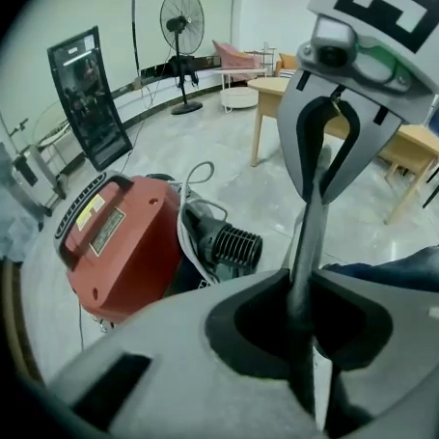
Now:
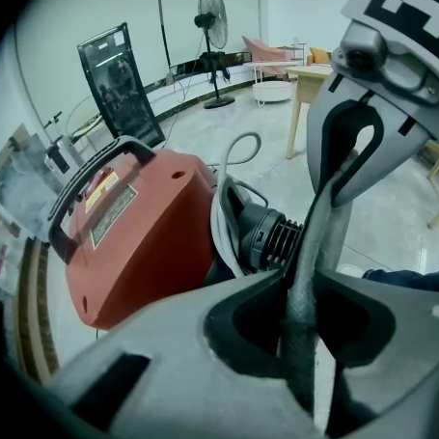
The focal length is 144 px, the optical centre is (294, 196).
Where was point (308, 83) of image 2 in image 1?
[267, 98]
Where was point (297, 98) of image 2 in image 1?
[259, 111]
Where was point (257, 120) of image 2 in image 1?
[224, 127]
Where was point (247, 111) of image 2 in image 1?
[214, 117]
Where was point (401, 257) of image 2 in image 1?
[358, 252]
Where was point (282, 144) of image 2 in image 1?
[247, 151]
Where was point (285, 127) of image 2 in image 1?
[250, 135]
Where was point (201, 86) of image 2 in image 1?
[168, 91]
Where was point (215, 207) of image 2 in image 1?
[179, 222]
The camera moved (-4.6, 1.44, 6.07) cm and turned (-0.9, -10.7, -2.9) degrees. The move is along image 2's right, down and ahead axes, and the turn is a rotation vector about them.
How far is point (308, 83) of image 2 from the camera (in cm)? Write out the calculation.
Match in image 1: (267, 98)
Lens distortion: too large to triangulate
Depth by eye: about 48.8 cm
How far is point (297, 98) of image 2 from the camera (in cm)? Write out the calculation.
Match in image 1: (259, 111)
Lens distortion: too large to triangulate
Depth by eye: about 57.2 cm
